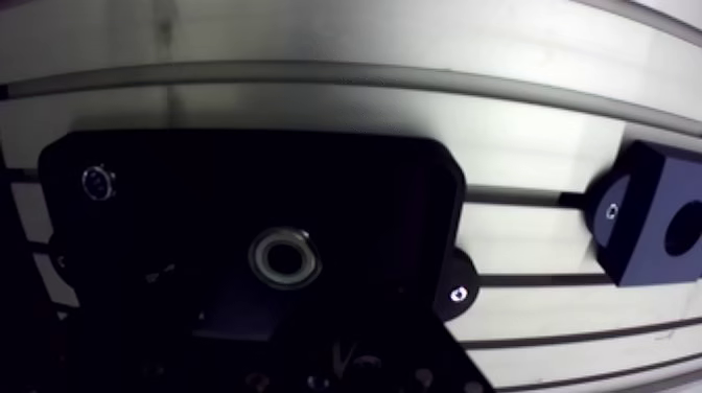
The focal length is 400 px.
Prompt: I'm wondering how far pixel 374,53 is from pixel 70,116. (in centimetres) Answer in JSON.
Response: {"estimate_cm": 14.9}

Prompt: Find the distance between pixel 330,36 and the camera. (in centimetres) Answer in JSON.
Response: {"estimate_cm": 14.8}

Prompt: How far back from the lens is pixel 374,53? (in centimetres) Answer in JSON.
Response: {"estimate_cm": 15.1}

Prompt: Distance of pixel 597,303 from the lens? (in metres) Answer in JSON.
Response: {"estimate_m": 0.212}

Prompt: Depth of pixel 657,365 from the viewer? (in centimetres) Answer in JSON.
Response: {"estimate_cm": 25.2}

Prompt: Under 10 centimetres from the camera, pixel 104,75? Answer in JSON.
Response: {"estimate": false}

